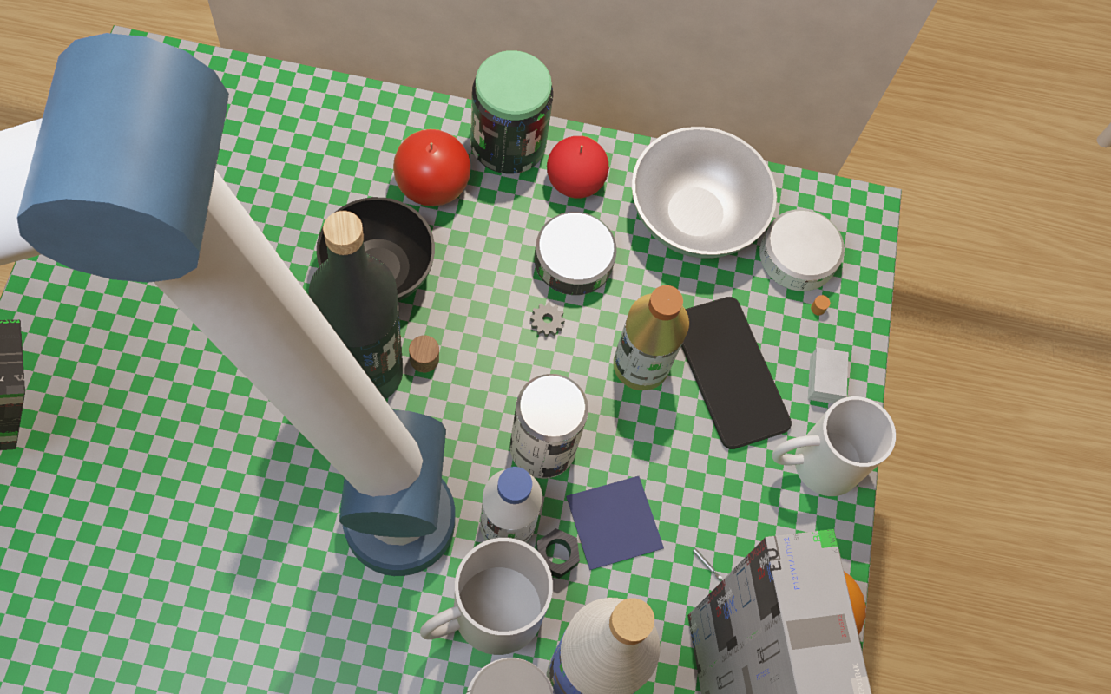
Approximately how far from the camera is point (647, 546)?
118.0 centimetres

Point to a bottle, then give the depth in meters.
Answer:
(360, 302), 1.024 meters

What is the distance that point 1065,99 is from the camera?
2.289 metres

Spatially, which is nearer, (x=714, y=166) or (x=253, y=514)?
(x=253, y=514)

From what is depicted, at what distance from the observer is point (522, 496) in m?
1.047

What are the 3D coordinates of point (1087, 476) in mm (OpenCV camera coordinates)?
(872, 213, 1993)

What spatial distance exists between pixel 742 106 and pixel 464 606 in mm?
862

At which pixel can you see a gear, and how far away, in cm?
[544, 325], 125.6 cm

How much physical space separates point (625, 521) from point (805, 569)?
335 mm

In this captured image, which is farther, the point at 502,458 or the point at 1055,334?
the point at 1055,334

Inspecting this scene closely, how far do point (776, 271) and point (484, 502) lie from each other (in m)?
0.421

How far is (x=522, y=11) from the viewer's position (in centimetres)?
158.5

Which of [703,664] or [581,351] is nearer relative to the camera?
[703,664]

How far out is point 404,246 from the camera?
1.278 metres

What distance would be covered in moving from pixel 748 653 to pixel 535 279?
487 millimetres

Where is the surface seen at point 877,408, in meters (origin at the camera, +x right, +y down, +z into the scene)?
(0.305, 0.058, 1.152)

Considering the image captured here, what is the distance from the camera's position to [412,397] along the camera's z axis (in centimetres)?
122.2

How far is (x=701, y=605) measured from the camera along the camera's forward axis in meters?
1.097

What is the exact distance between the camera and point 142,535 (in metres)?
1.146
